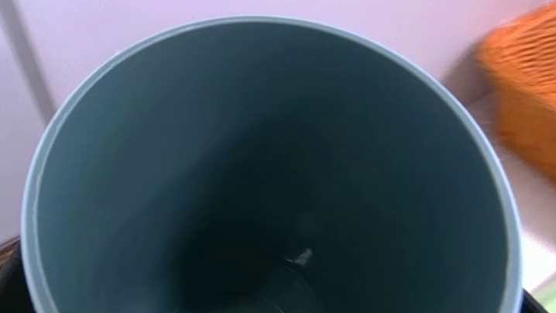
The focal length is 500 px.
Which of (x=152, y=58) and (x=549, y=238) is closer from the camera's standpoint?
(x=152, y=58)

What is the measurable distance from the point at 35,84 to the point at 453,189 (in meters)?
0.189

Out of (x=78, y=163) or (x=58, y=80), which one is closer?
(x=78, y=163)

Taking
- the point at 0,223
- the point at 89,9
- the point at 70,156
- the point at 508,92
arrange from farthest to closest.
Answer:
the point at 508,92 → the point at 0,223 → the point at 89,9 → the point at 70,156

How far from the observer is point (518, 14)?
0.465m

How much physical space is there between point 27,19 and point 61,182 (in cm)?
14.5

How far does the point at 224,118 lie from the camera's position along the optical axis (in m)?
0.112

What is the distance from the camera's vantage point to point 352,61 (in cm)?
9.7

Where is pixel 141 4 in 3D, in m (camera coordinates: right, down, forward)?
(-0.063, -0.069, 0.226)

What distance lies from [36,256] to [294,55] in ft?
0.199

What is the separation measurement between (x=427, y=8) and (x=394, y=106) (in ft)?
0.988

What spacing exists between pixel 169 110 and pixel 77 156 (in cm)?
2.5

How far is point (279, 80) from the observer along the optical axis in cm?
10.5

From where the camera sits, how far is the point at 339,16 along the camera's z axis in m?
0.322

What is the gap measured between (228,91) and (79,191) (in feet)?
0.124

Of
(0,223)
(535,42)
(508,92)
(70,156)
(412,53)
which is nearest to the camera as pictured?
(70,156)

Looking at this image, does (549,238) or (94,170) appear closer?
(94,170)

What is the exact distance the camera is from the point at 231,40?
3.80 inches

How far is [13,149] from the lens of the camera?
0.225m

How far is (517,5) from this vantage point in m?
0.450

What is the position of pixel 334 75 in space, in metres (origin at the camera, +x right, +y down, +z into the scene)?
(0.010, -0.015, 0.101)

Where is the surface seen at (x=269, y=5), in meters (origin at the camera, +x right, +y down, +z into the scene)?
(-0.006, -0.081, 0.277)

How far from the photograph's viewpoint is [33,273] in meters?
0.062
